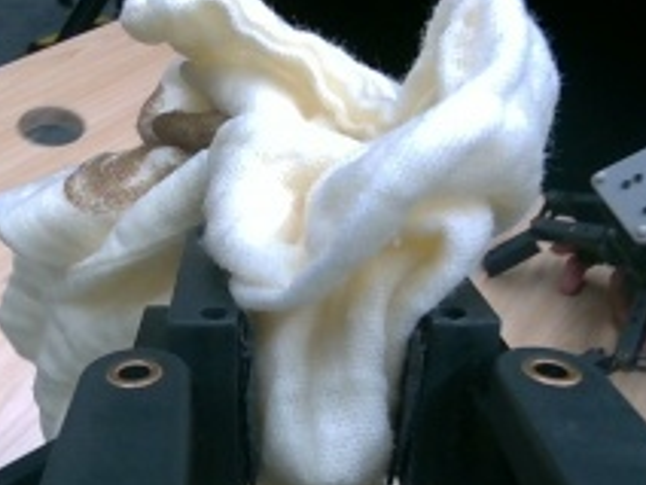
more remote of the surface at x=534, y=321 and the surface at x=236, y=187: the surface at x=534, y=321
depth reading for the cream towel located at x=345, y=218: 3.3 inches
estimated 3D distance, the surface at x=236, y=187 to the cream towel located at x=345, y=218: 0.8 inches
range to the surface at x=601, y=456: 2.5 inches
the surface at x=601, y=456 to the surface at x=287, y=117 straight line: 2.6 inches
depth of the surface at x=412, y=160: 3.2 inches
